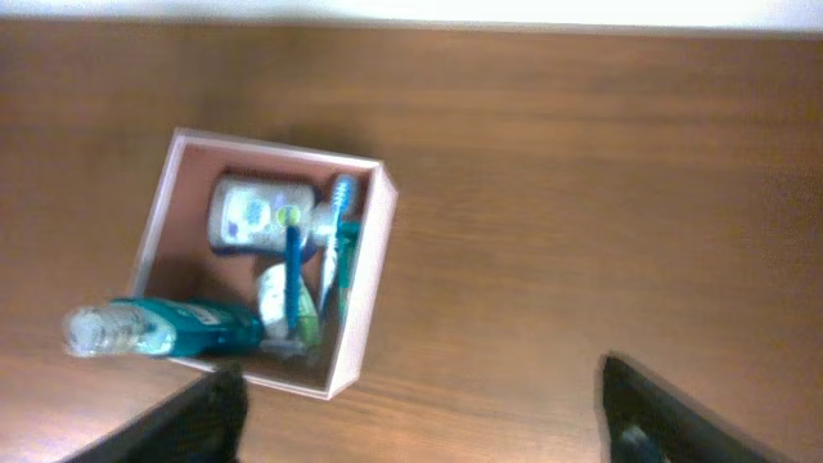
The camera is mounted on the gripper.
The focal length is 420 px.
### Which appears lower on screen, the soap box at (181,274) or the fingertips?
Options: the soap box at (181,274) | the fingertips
the fingertips

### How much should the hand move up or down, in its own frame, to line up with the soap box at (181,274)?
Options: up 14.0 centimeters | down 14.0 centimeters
down 14.0 centimeters

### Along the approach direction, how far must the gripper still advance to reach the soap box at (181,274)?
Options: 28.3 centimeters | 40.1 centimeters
28.3 centimeters

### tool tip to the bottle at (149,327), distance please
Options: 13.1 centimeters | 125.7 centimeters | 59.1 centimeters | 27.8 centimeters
27.8 centimeters

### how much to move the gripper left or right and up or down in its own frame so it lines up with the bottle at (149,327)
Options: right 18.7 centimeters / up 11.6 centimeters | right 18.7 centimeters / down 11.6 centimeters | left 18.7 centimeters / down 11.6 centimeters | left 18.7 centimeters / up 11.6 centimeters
left 18.7 centimeters / down 11.6 centimeters

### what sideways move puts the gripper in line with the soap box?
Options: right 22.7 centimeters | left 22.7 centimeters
left 22.7 centimeters

